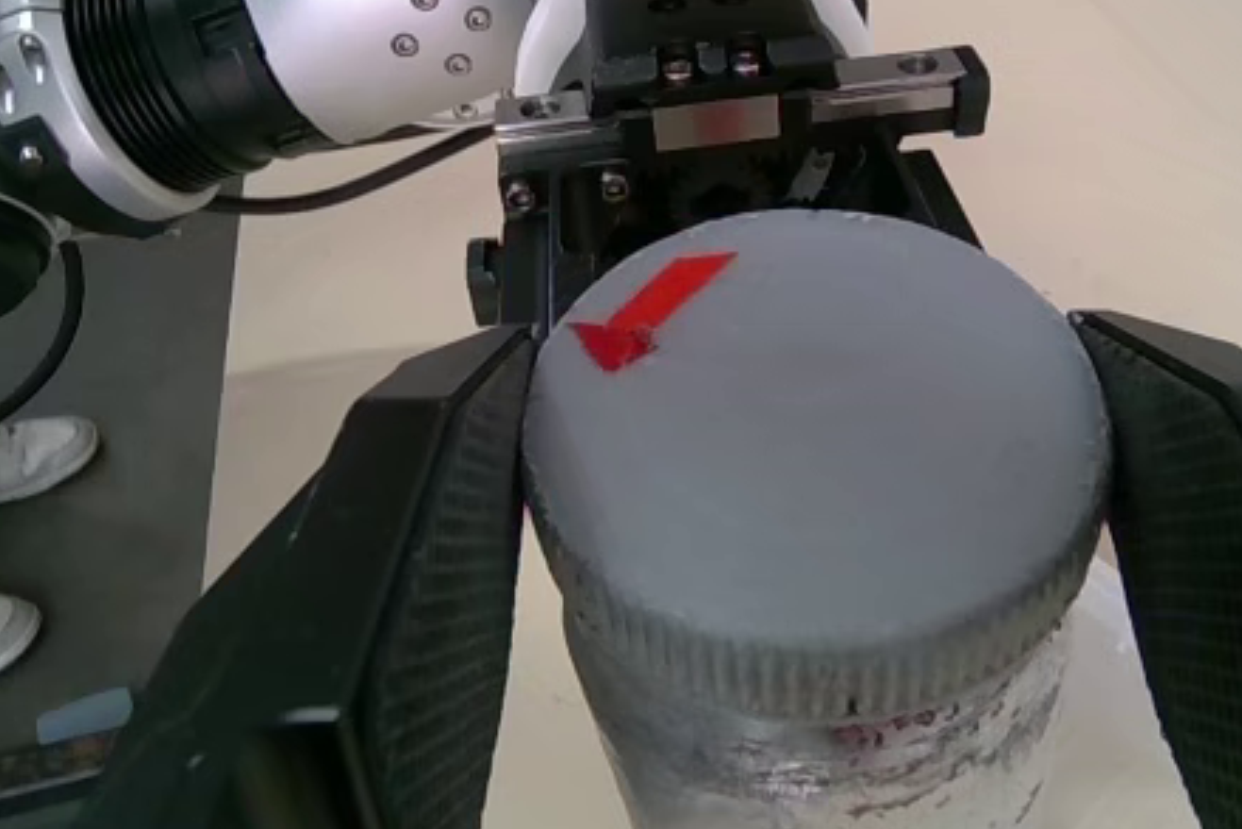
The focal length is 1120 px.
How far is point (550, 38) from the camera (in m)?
0.191
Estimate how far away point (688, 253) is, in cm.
10.9
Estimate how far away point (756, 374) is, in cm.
9.4
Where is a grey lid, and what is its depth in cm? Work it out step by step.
Position in the image: (824, 510)
Opposite edges: (527, 466), (1104, 466)
Size in pixels = 1104 − 527 = 577 px
Physical size ≈ 4.6 cm
Distance = focal length × physical size / size in pixels = 1120 × 4.6 / 577 = 8.9 cm
